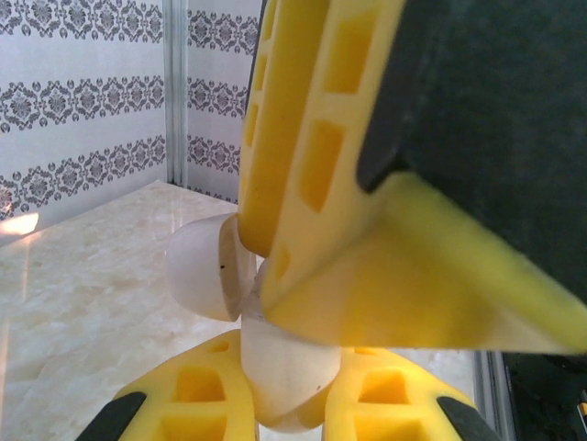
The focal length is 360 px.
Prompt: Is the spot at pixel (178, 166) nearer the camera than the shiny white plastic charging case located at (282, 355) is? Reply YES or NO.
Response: NO

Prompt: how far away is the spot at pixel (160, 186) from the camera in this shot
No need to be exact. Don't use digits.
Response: thirty-three inches

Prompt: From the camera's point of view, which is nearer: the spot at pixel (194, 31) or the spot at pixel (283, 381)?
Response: the spot at pixel (283, 381)

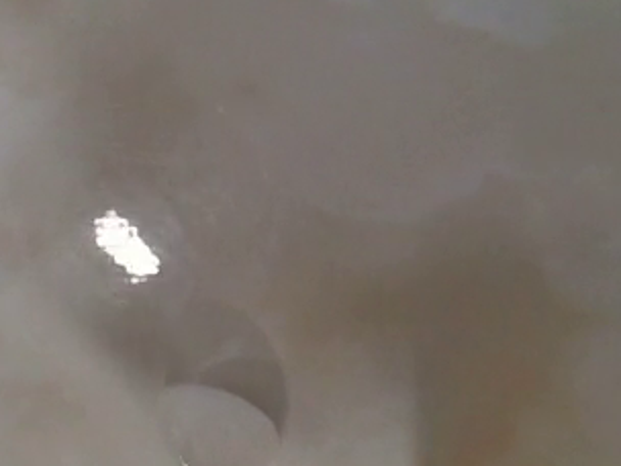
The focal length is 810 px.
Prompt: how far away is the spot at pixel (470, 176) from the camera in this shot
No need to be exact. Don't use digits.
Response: four inches

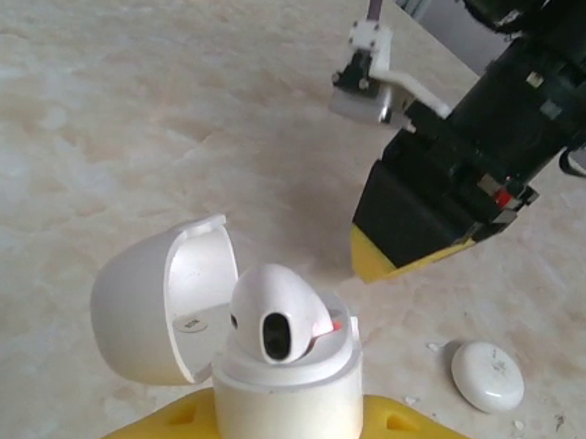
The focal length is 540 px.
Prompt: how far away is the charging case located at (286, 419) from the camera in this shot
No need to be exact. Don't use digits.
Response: three inches

